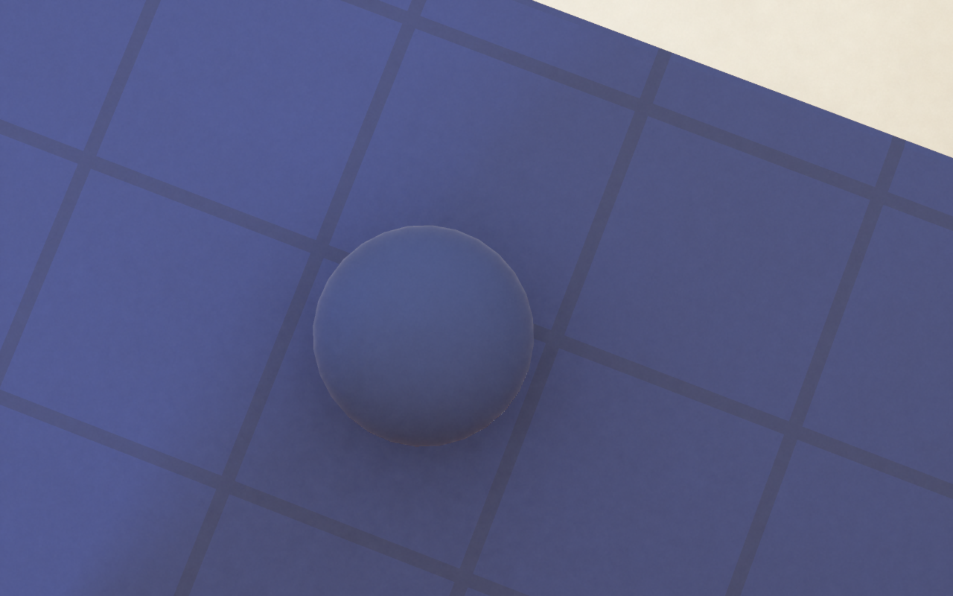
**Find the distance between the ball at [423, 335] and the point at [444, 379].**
8 millimeters.

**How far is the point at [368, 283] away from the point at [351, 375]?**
16 millimeters.

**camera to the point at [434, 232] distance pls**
355 millimeters.

